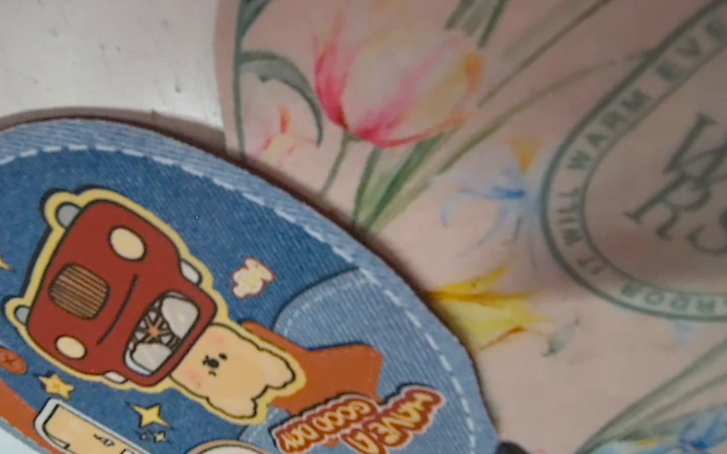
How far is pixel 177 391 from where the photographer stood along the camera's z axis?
17.1cm

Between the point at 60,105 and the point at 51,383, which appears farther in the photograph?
the point at 51,383

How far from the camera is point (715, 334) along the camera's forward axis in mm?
126

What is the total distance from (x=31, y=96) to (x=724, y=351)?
156 millimetres

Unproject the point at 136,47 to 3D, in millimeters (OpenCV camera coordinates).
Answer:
(-47, -35, 102)

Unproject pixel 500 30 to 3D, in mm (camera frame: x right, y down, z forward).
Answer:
(21, -30, 92)

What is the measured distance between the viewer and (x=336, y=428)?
0.554 ft

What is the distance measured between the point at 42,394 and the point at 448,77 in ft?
0.590

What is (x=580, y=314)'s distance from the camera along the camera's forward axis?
0.419ft

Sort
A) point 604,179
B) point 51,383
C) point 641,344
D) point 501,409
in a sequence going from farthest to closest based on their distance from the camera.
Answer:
point 51,383
point 501,409
point 641,344
point 604,179

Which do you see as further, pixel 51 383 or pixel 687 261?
pixel 51 383

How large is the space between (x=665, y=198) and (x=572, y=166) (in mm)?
16

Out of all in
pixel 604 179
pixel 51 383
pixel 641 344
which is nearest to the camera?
pixel 604 179

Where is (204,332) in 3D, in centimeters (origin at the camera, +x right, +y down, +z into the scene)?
(-4.6, 2.8, 15.2)

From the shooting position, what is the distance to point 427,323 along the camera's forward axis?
5.30 inches

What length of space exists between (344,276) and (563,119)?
5.6 centimetres

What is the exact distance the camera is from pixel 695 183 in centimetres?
10.6

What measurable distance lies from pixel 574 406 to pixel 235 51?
0.364 ft

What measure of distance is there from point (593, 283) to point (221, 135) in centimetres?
8.1

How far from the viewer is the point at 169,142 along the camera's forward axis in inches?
4.45

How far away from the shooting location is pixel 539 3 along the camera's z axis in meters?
0.089

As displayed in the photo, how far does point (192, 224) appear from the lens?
4.98 inches

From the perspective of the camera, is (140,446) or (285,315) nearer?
(285,315)
